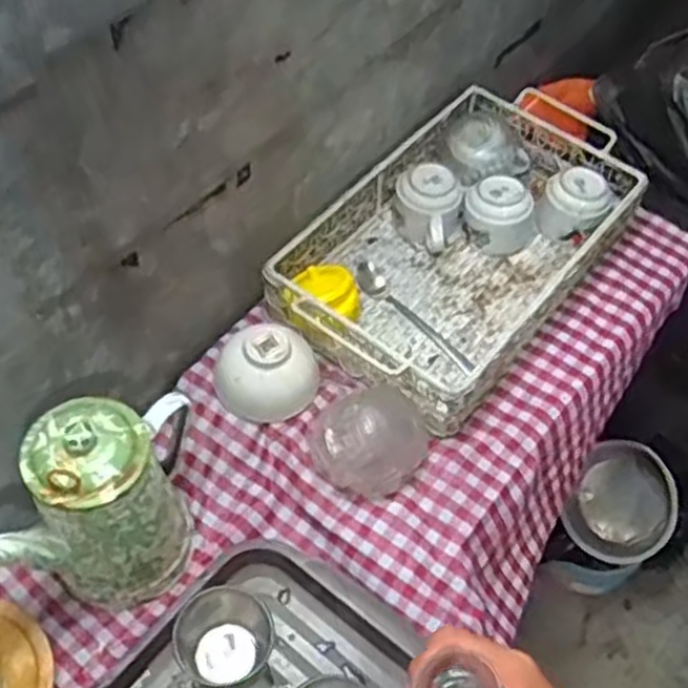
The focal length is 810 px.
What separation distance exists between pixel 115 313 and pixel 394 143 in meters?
0.429

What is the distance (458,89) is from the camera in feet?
3.535

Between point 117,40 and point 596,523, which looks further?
point 596,523

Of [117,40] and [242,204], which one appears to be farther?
[242,204]

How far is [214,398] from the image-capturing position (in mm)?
854

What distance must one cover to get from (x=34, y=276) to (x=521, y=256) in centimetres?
58.2

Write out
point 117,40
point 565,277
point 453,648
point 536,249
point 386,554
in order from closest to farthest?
1. point 453,648
2. point 117,40
3. point 386,554
4. point 565,277
5. point 536,249

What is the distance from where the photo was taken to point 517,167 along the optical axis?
3.346 ft

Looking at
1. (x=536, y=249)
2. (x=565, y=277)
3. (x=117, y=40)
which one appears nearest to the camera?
(x=117, y=40)

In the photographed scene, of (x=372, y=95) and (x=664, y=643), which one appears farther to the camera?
(x=664, y=643)

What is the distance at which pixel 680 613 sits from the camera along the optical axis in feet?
5.045

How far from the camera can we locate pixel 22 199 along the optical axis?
1.883ft

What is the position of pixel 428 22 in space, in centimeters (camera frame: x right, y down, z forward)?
(9.4, -35.9, 91.7)

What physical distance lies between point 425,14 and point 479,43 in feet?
0.593

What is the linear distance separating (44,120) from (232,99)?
197 millimetres

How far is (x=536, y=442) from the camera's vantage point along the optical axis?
2.759ft

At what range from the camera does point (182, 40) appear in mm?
618

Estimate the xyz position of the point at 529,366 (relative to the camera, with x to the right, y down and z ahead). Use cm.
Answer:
(20.8, 2.5, 89.8)

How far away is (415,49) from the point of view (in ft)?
3.048

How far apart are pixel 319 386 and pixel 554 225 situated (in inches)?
14.18

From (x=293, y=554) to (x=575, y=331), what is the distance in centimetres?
41.1

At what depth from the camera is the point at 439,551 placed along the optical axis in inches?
30.05

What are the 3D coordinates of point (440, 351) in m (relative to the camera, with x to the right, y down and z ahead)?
(0.107, 0.008, 0.893)
